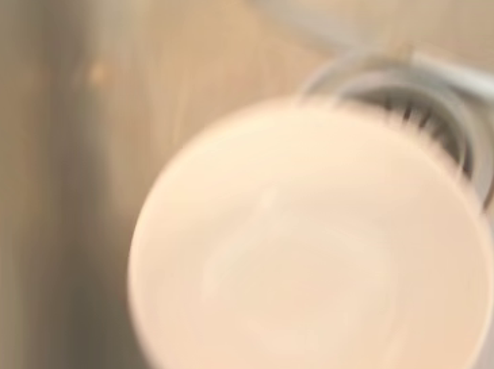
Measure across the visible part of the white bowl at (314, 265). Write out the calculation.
True size ~ 15.0 cm
Edges: (131, 257), (493, 302)
Size in the image = sqrt((493 - 131)**2 + (302 - 257)**2) = 365 px
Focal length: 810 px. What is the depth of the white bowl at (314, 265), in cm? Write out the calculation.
Distance from the camera = focal length * true size / size in the image = 810 * 15.0 / 365 = 33.3 cm
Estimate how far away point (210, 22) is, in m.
0.440
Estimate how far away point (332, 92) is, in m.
0.437
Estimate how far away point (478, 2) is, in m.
0.437
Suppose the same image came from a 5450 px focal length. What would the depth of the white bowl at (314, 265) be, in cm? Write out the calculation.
Distance from the camera = focal length * true size / size in the image = 5450 * 15.0 / 365 = 224.0 cm
